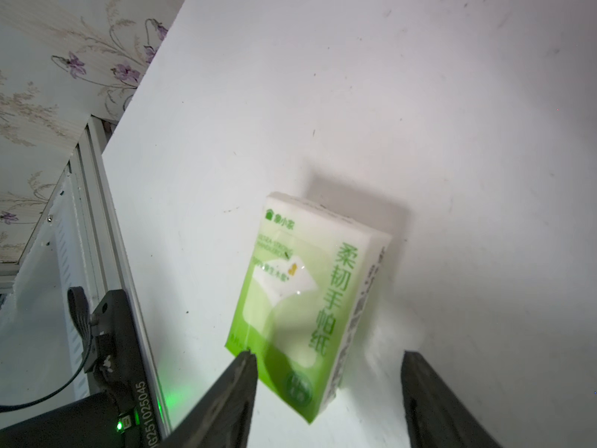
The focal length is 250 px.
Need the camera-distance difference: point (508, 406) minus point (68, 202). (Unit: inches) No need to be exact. -10 in
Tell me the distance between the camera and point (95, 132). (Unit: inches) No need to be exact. 12 in
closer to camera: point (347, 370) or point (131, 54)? point (347, 370)
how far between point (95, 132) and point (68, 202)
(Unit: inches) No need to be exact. 3 in
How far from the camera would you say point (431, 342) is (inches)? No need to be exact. 4 in
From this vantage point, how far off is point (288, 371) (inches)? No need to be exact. 4 in
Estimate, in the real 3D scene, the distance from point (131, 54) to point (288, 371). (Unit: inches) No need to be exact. 14 in
